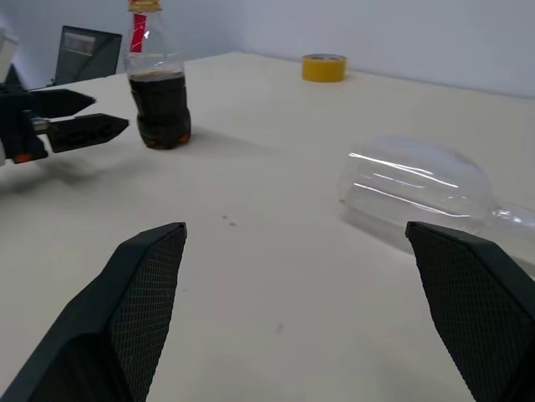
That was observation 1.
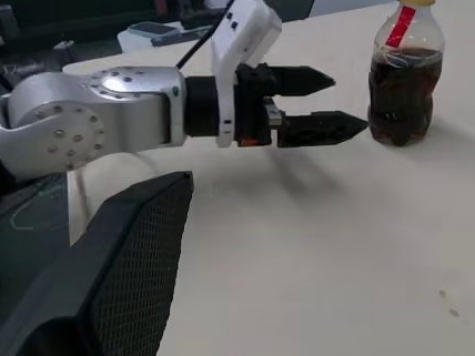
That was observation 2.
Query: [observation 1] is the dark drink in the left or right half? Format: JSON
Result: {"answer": "left"}
